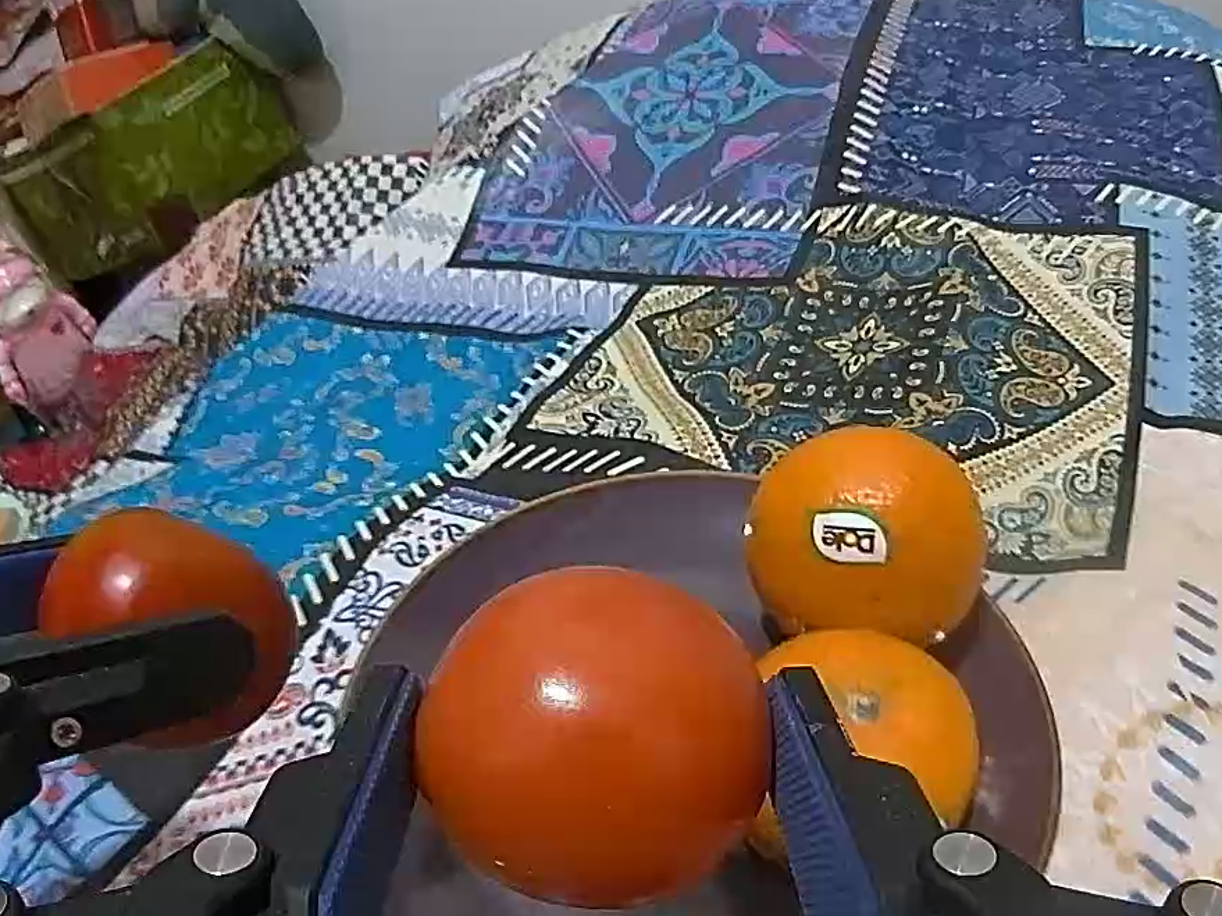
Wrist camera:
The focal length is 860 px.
If the pink toy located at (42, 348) were turned to face away from the tomato located at (591, 724), which way would it face in the image, right or left?
Left
Moving the pink toy away from the photo's centre by pulling: which side is the puller on, left or right?
Left
If the camera faces along -z, as in OpenGL, which would have the smaller z coordinate, the pink toy or the tomato located at (591, 724)?
The pink toy
Assuming they are the same real size, which would fill more of this camera's frame, the tomato located at (591, 724) or the pink toy?
The tomato
